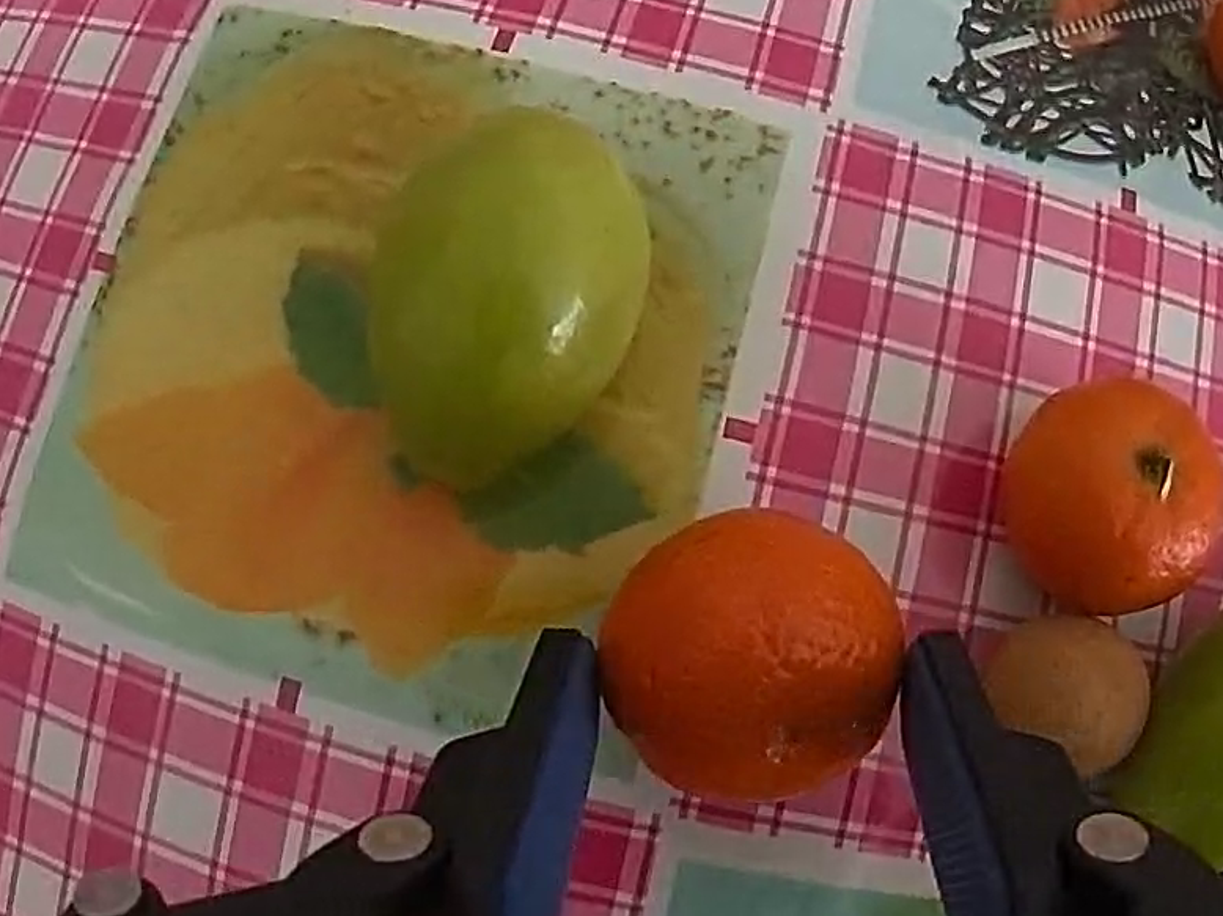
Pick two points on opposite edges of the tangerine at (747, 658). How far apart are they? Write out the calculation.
Real size ≈ 3.7 cm
Endpoints: (721, 797), (776, 513)
Size in the image = √((776 - 721)² + (797 - 513)²) = 289 px
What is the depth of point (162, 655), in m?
0.130
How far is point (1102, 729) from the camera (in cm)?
13.0
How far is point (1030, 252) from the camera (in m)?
0.169
